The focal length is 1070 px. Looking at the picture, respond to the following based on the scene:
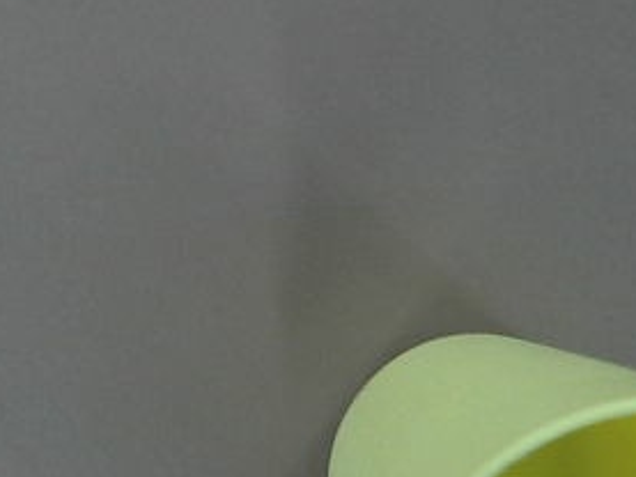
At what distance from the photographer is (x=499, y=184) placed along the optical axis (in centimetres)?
21.5

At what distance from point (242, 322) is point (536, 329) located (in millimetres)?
59

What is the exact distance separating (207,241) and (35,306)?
3.5 centimetres

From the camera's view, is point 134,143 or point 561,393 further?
point 134,143

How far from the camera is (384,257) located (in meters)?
0.214

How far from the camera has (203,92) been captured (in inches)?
8.04

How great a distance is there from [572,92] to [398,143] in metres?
0.037

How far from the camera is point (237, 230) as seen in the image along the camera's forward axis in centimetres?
20.9

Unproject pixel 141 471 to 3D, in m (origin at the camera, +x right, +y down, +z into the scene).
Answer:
(-0.035, 0.045, 0.212)

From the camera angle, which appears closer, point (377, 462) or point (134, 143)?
point (377, 462)

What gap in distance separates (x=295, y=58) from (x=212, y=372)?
6.4 centimetres

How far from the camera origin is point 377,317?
21.5 cm

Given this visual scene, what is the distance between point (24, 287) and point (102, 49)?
0.158ft

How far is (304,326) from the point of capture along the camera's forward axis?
21.3cm

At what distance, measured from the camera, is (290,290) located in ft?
0.695

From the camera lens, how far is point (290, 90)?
0.207m

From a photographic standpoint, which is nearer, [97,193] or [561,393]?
[561,393]

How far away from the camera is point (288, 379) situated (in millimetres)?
214

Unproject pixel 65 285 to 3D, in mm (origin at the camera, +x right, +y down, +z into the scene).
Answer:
(-49, 9, 205)

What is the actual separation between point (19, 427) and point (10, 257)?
3.3 centimetres

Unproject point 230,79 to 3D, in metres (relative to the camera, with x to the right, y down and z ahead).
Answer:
(-0.017, -0.031, 0.205)
